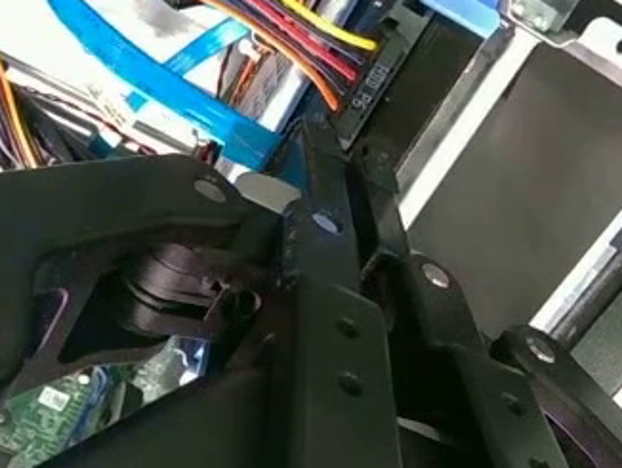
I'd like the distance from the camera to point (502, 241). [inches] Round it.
10 inches
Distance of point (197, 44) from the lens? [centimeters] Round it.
25 centimeters
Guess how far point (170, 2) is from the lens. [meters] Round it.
0.17 meters
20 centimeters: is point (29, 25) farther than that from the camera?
yes
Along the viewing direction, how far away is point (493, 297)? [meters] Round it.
0.24 meters
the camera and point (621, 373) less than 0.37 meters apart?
yes
